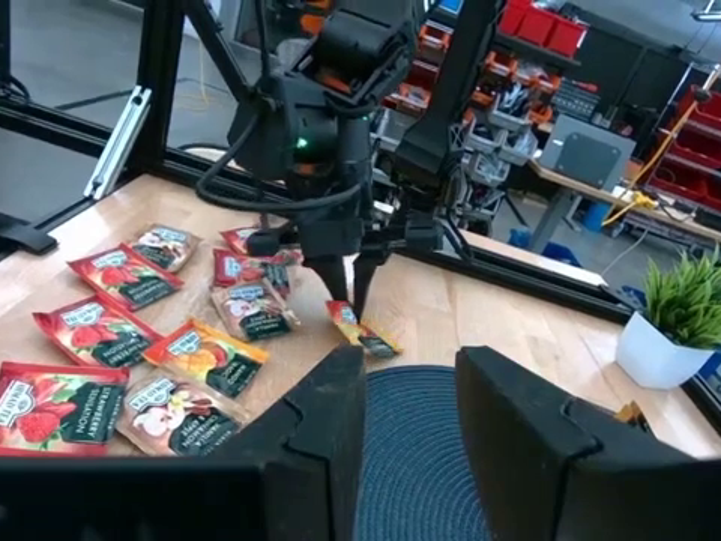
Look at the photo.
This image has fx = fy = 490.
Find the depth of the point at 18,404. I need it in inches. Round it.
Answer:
11 inches.
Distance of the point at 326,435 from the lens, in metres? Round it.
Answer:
0.06 metres.
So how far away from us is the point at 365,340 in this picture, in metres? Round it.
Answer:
0.45 metres.
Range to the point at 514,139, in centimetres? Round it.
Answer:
210 centimetres.
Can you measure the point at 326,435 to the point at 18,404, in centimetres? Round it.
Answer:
30 centimetres.
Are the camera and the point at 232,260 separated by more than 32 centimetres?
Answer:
Yep.
